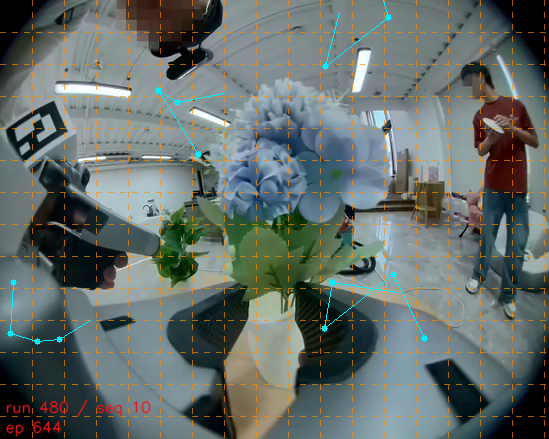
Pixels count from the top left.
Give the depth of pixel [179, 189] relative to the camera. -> In this image, the depth of pixel [179, 189] is roughly 539 cm.
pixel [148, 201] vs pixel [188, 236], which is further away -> Seen from the camera, of pixel [148, 201] and pixel [188, 236] the further one is pixel [148, 201].
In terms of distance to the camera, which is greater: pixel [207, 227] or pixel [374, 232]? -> Between pixel [207, 227] and pixel [374, 232], the more distant from the lens is pixel [207, 227].
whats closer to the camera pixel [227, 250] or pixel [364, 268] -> Comparing how far pixel [227, 250] and pixel [364, 268] are from the camera, the nearer is pixel [364, 268].
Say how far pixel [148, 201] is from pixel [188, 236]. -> The distance of pixel [148, 201] from pixel [188, 236] is about 623 cm.
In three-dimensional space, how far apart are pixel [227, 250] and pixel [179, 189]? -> The vector from pixel [227, 250] to pixel [179, 189] has a length of 540 cm.
